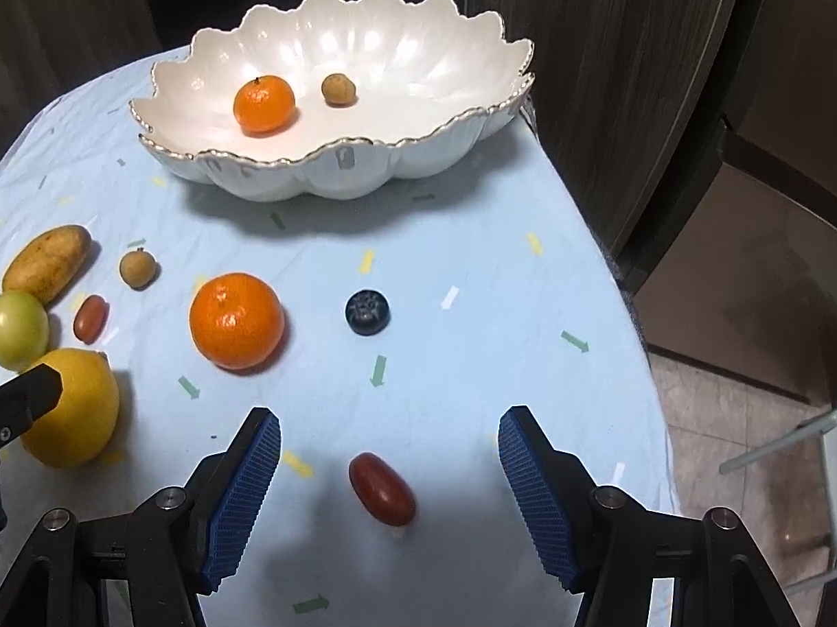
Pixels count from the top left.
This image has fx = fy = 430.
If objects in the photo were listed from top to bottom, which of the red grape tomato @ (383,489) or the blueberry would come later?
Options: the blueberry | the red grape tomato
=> the red grape tomato
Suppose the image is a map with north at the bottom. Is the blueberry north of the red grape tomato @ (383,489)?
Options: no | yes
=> no
